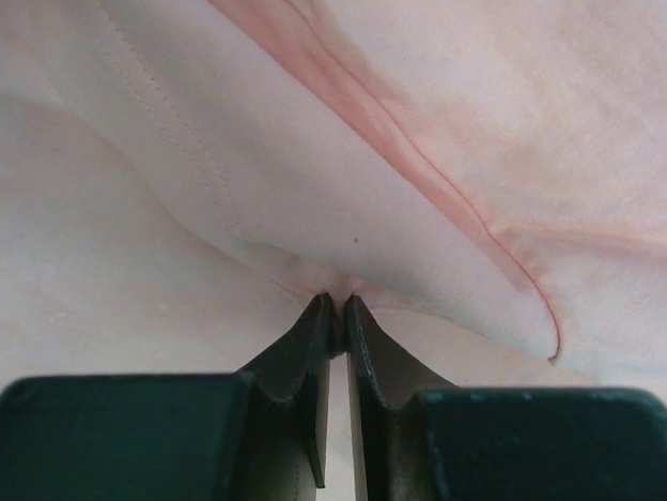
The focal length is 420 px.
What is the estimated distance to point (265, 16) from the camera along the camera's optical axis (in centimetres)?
12.6

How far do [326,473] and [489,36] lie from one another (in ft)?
0.601

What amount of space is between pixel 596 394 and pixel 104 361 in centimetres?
18.5

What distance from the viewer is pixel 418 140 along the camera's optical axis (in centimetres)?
13.7

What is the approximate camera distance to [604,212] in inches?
5.55

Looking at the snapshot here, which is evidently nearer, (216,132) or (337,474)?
(216,132)

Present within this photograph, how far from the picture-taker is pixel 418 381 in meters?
0.073

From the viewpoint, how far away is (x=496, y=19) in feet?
0.406

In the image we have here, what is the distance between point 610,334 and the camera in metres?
0.142

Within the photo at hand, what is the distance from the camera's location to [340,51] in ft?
0.423

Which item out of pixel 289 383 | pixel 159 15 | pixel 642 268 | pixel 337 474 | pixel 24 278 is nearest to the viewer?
pixel 289 383

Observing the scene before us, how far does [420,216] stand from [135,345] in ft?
0.405

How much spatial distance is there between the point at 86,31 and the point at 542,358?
0.181 metres

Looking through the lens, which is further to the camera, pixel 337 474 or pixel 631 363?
pixel 337 474

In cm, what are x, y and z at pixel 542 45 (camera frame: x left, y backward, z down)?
(-6.3, -12.6, -6.2)

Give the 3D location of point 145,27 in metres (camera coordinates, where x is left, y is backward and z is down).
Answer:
(0.054, -0.121, -0.064)

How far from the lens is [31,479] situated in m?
0.029

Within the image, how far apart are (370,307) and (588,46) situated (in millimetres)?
109

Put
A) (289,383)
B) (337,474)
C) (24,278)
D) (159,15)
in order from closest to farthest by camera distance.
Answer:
(289,383)
(159,15)
(24,278)
(337,474)

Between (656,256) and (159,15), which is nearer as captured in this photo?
(159,15)

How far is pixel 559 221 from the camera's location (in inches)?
5.51

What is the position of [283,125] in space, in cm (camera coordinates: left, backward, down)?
(1.5, -12.8, -3.8)

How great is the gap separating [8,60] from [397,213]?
12.9cm
